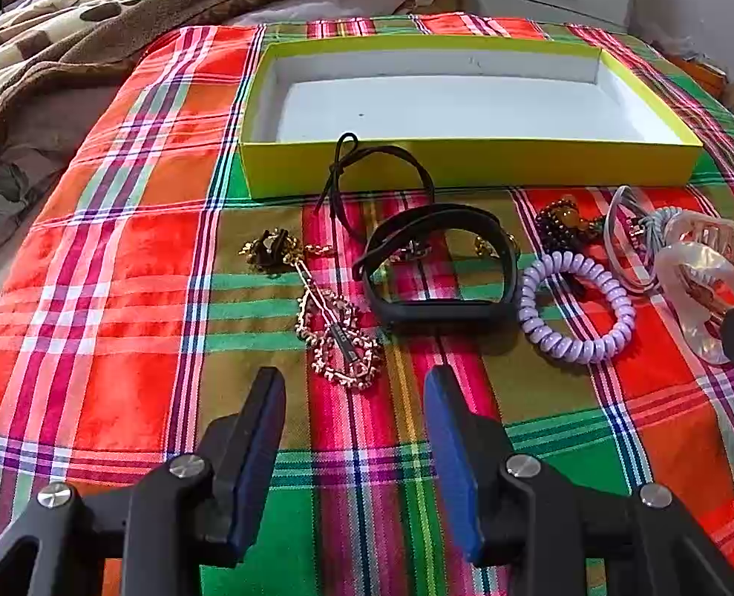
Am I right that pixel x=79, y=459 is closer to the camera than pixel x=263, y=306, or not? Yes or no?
Yes.
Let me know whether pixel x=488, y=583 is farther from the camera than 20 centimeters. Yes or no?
No.
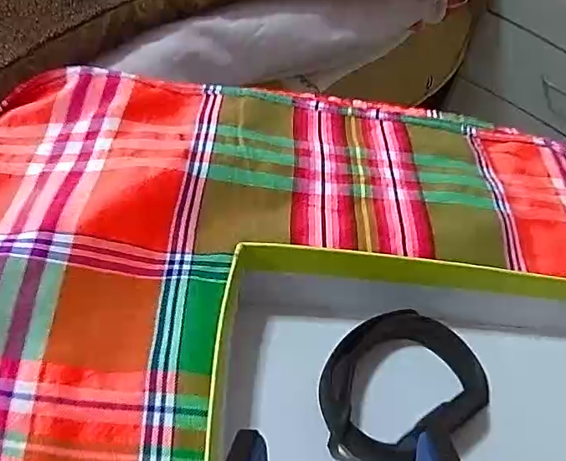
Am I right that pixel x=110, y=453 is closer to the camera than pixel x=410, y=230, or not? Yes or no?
Yes.
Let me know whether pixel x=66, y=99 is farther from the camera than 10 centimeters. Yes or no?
Yes.
